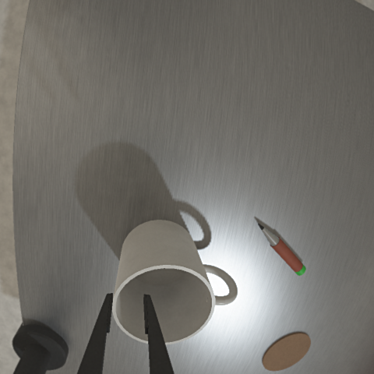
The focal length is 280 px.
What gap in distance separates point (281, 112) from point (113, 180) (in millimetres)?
215

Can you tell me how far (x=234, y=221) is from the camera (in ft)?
1.102

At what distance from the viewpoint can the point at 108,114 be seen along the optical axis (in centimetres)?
28.6

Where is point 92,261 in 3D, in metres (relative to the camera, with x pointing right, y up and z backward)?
(-0.115, -0.094, -0.321)

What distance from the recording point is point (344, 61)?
314mm

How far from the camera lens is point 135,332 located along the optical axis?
0.236 meters

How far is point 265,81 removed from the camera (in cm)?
30.4

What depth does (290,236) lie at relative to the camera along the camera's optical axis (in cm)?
35.4

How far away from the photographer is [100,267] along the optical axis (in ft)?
1.063

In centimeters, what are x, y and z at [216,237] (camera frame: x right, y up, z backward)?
(3.7, -6.1, -33.7)

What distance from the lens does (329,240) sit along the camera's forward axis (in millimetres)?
368

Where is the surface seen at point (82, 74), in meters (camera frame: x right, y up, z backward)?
(-0.111, 0.124, -0.271)

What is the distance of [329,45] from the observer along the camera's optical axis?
307 millimetres
